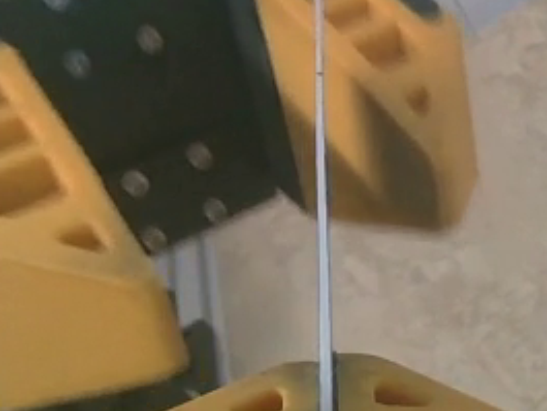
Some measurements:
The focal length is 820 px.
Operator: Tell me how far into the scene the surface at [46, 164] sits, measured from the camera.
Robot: I'd estimate 122 mm.
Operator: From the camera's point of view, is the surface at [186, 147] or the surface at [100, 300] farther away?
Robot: Farther: the surface at [186, 147]
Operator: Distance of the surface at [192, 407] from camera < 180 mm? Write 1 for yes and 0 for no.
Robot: 1
